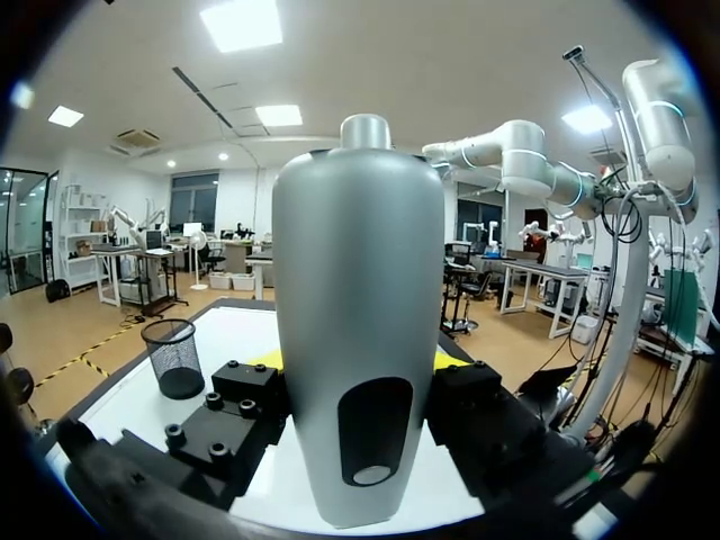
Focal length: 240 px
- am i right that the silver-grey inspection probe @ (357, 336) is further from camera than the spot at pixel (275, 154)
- No
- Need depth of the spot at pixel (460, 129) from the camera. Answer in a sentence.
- The depth of the spot at pixel (460, 129) is 2.91 m.
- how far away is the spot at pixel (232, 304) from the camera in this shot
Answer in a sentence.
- The spot at pixel (232, 304) appears at a camera distance of 0.67 m.
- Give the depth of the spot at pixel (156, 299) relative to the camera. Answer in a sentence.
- The scene depth at the spot at pixel (156, 299) is 2.15 m.
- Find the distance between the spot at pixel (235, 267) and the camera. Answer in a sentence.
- Along the camera's viewing axis, the spot at pixel (235, 267) is 3.85 m out.
